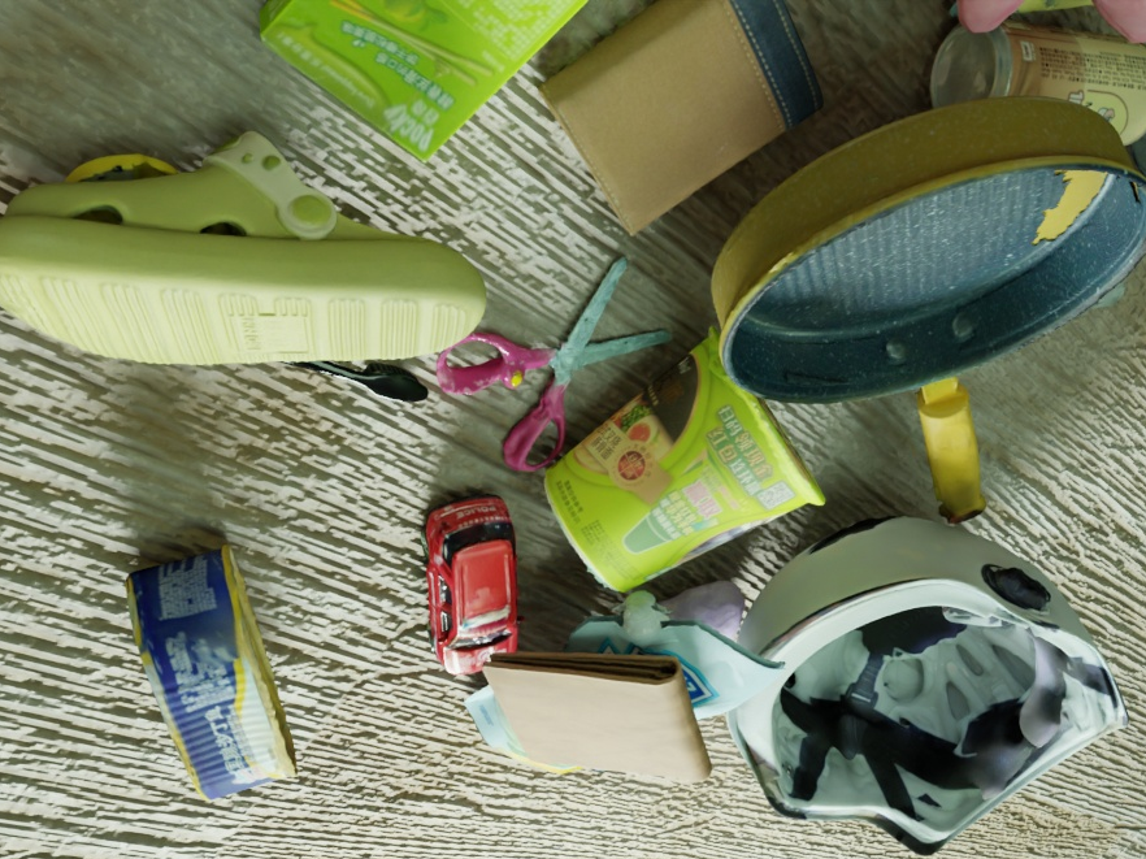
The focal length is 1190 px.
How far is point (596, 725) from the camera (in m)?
0.664
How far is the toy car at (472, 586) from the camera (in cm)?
66.7
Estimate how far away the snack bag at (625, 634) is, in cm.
70.3
